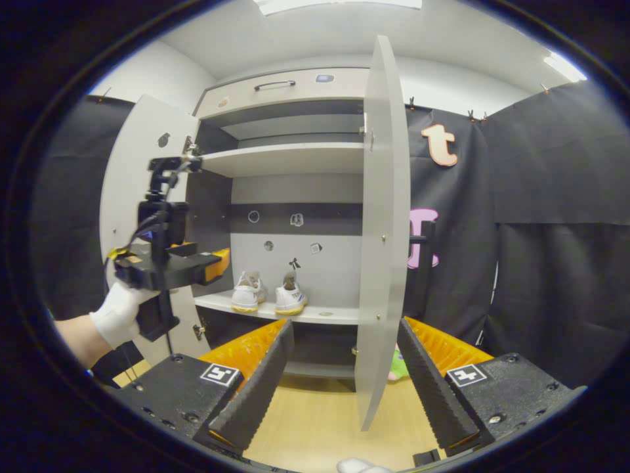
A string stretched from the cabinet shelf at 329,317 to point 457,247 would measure 74.7 cm.
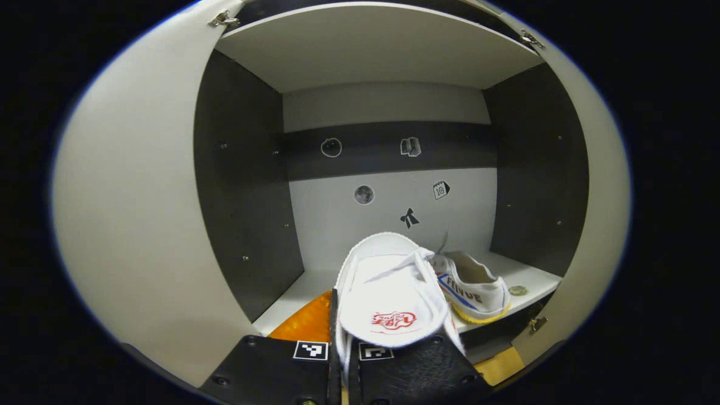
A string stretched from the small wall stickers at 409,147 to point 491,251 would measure 38.4 cm.
